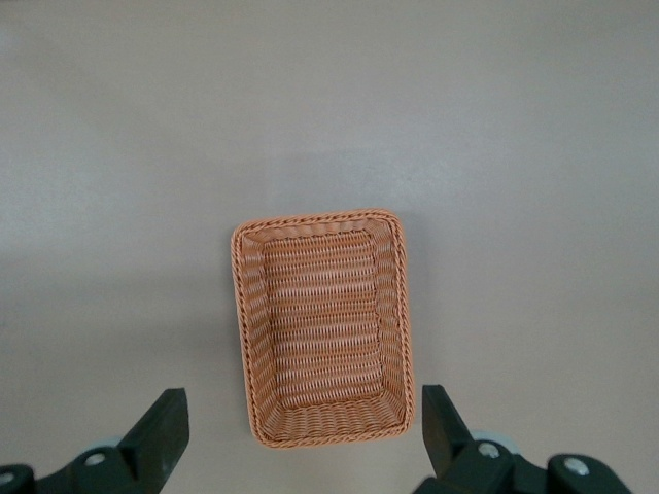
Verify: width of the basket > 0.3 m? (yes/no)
No.
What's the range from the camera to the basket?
The basket sits 0.624 m from the camera.
